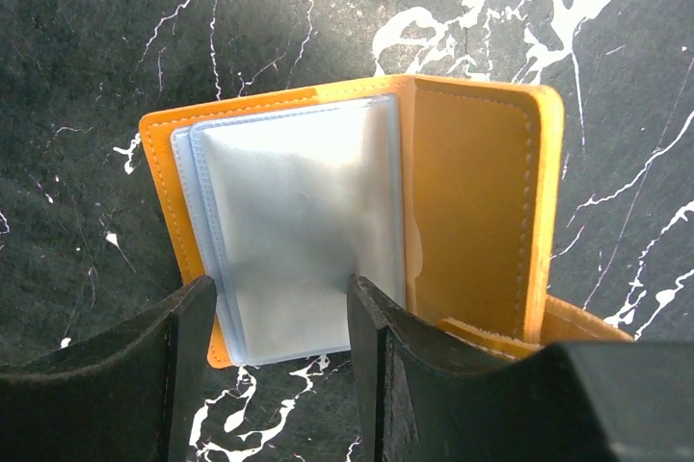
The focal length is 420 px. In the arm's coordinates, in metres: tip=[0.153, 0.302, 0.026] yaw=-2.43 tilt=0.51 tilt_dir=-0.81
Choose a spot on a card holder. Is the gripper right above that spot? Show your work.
Card holder: at (289, 173)
Spot straight below the gripper: (278, 281)
Offset right in the image ~ 0.004 m
Offset up in the image ~ 0.039 m
Image right, in the arm's axes = (cos(yaw), sin(yaw)) = (cos(-2.43), sin(-2.43)) = (-0.757, -0.653)
Image up, in the arm's axes = (-sin(yaw), cos(yaw)) = (0.653, -0.757)
Move = offset right * image right + offset up * image up = 0.004 * (-0.757, -0.653) + 0.039 * (0.653, -0.757) = (0.022, -0.032) m
Target = tip + move = (0.153, 0.302) + (0.022, -0.032) = (0.175, 0.270) m
Length of the move = sqrt(0.022**2 + (-0.032)**2) = 0.039 m
Lined up (within 0.02 m)? 0.039 >= 0.02, so no
